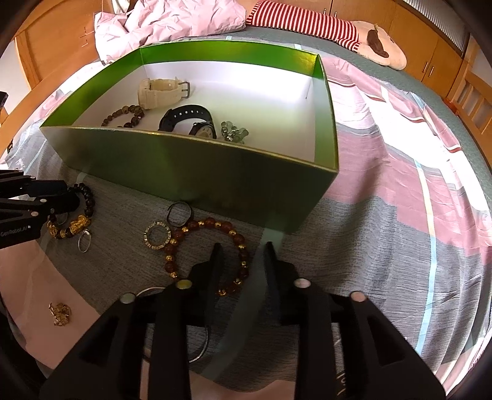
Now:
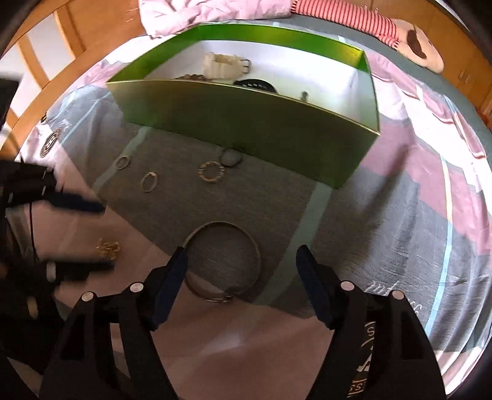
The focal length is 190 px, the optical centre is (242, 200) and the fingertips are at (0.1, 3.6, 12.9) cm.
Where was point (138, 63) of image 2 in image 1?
[75, 98]
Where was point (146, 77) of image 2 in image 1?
[83, 114]
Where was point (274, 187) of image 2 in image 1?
[225, 248]
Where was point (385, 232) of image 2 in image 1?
[356, 276]
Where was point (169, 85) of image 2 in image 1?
[95, 133]
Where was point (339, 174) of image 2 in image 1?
[294, 218]
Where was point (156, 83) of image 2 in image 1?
[80, 131]
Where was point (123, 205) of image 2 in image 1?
[67, 268]
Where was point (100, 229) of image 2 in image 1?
[50, 292]
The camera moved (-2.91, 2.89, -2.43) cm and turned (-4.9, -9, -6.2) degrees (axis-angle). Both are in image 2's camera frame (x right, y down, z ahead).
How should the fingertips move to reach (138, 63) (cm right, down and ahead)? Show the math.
In image 1: (75, 98)
Lens distortion: too large to triangulate
Depth ≈ 17.4 cm
Right of the camera ≈ -13.9 cm
Down from the camera ≈ -18.2 cm
Offset = (right, down, depth) - fingertips = (-13.9, -18.2, 17.4) - (0.1, 3.6, 12.9) = (-14.0, -21.8, 4.5) cm
Between the fingers? no
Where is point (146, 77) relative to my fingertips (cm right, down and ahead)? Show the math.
In image 1: (83, 114)
Lens distortion: too large to triangulate
Depth ≈ 20.2 cm
Right of the camera ≈ -13.6 cm
Down from the camera ≈ -17.4 cm
Offset = (right, down, depth) - fingertips = (-13.6, -17.4, 20.2) - (0.1, 3.6, 12.9) = (-13.7, -21.0, 7.3) cm
Between the fingers? no
